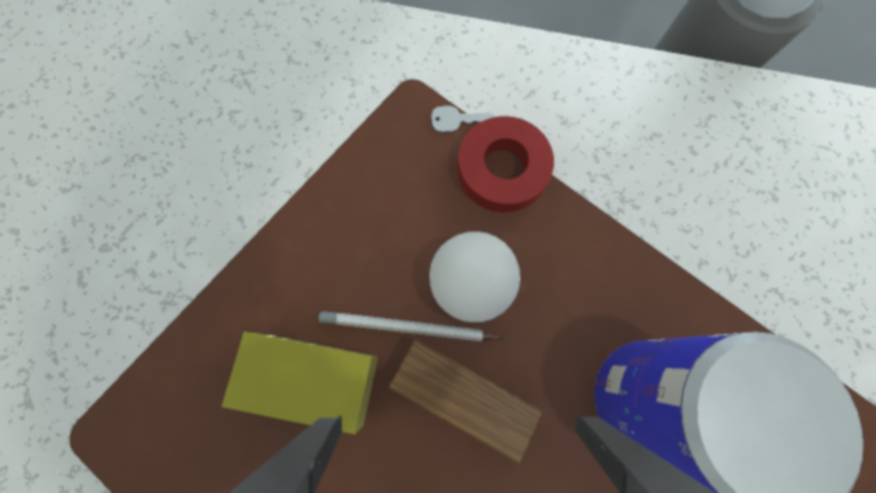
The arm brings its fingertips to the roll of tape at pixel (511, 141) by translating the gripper 4.8 cm right, 13.1 cm up and 16.7 cm forward.
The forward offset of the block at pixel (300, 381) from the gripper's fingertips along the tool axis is 10.7 cm.
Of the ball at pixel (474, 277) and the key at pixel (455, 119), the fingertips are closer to the ball.
